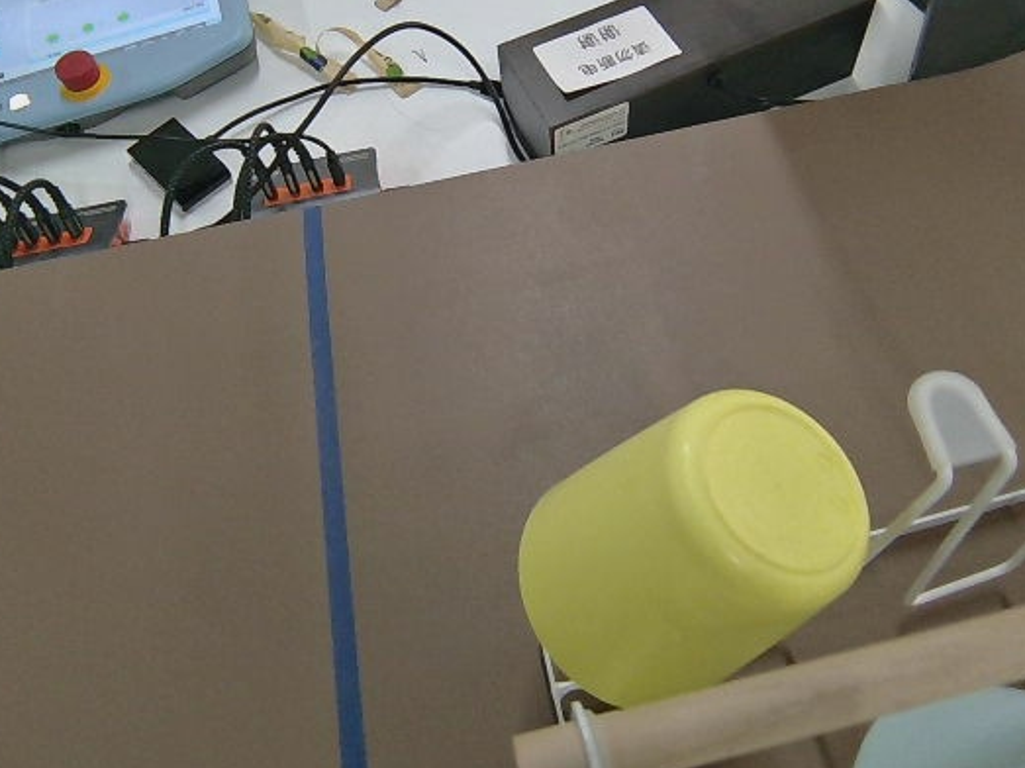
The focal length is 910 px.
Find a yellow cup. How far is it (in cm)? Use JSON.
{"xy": [683, 551], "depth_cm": 21.7}
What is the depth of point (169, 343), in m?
0.451
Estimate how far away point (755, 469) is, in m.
0.225
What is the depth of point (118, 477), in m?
0.417
